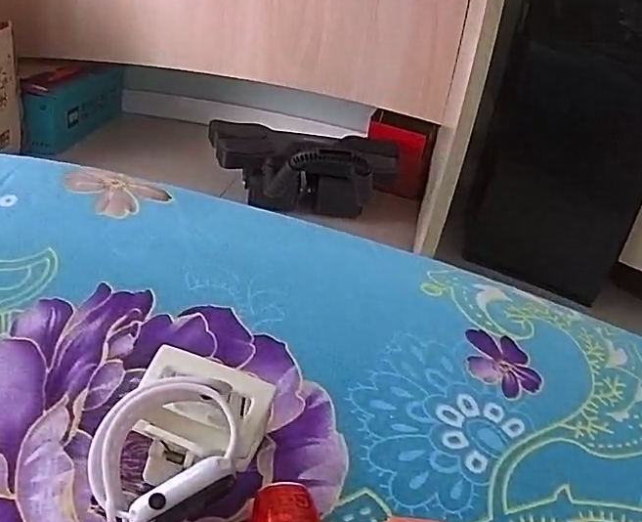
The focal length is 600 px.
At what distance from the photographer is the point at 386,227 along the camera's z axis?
4.150ft

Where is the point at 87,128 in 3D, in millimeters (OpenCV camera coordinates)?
(-597, -374, 1491)

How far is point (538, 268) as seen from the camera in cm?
123.7

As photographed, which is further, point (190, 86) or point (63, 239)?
point (190, 86)

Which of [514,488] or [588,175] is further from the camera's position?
[588,175]

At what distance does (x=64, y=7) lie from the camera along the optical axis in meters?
1.342

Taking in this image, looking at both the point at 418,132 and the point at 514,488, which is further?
the point at 418,132

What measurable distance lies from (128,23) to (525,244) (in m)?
1.035

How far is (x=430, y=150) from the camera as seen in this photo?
136.2cm

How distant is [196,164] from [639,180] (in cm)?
98.8

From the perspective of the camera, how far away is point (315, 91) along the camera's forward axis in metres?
1.360

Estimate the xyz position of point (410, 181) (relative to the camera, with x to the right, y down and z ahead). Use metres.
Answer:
(0.209, -0.187, 1.374)

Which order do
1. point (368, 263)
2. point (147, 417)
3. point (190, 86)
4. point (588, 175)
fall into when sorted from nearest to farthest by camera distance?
point (147, 417)
point (368, 263)
point (588, 175)
point (190, 86)

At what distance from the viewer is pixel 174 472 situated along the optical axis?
0.679 feet

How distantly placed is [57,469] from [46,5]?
1.487 meters

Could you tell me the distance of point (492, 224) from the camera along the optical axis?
4.030 ft

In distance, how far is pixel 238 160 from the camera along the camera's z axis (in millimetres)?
1205

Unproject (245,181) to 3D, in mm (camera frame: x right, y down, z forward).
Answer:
(-156, -172, 1278)

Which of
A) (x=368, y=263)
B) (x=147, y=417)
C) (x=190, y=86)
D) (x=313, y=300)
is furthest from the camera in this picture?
(x=190, y=86)

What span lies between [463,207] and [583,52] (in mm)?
482

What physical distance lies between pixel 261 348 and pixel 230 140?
1.001 metres

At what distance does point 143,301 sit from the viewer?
295 millimetres

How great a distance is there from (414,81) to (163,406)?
1223 mm
